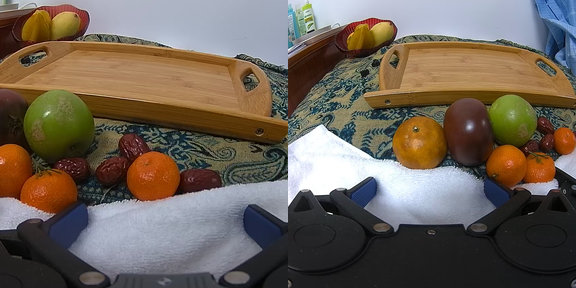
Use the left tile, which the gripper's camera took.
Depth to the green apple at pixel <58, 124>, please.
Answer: Maybe 16.9cm.
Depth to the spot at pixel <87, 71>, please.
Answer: Maybe 34.6cm.
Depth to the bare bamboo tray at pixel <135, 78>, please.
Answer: Maybe 32.6cm.
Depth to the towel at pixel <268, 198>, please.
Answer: Maybe 14.7cm.
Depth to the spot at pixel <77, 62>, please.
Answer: Maybe 38.8cm.
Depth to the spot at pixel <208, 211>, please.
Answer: Maybe 13.9cm.
